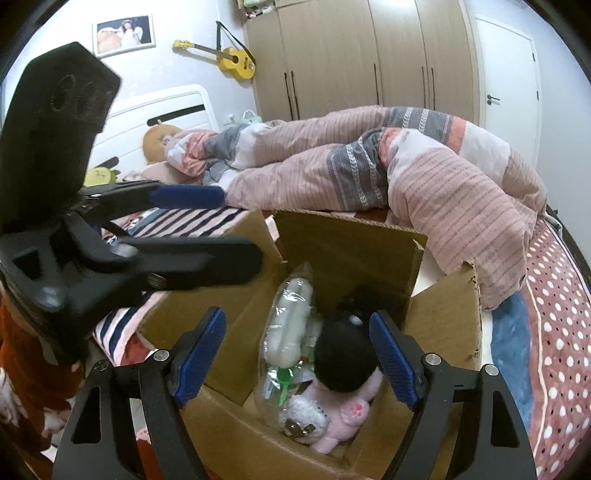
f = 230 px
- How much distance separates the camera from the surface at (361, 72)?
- 1.420 m
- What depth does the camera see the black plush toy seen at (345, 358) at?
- 0.147 m
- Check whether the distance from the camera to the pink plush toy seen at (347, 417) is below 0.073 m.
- no
